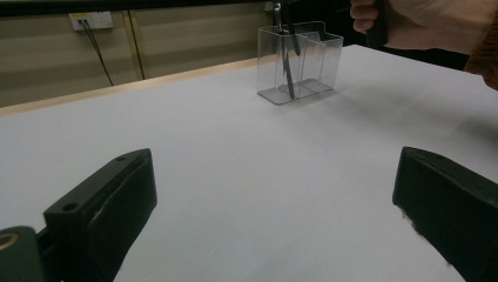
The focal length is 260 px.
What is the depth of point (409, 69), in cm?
52.7
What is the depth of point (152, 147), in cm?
29.3
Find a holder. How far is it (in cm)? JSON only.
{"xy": [305, 65], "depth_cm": 37.1}
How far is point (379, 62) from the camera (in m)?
0.564
